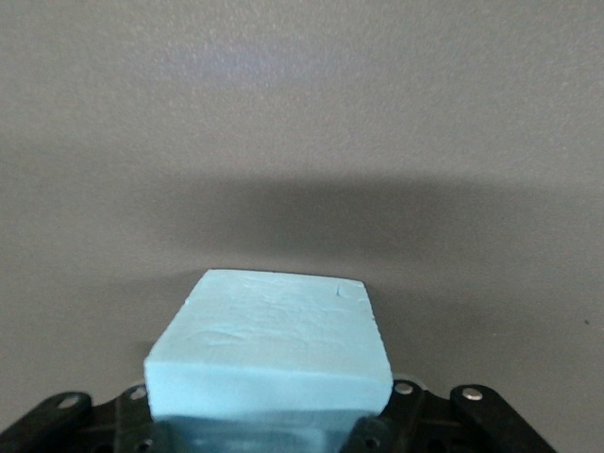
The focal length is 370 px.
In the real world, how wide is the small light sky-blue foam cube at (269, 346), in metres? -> Something like 0.062 metres.
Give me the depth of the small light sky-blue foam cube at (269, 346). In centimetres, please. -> The camera is 10.0 centimetres from the small light sky-blue foam cube at (269, 346).
